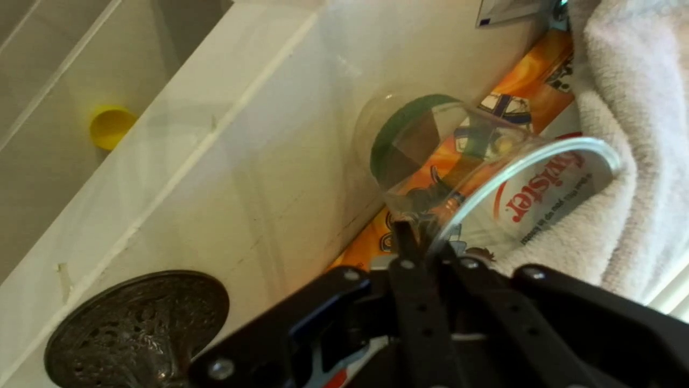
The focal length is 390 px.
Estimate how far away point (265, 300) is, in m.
0.273
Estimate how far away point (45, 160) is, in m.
0.497
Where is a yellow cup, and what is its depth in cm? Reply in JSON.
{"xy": [113, 120], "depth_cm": 49.8}
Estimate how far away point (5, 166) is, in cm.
47.7
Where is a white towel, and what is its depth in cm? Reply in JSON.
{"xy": [616, 244], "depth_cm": 17.1}
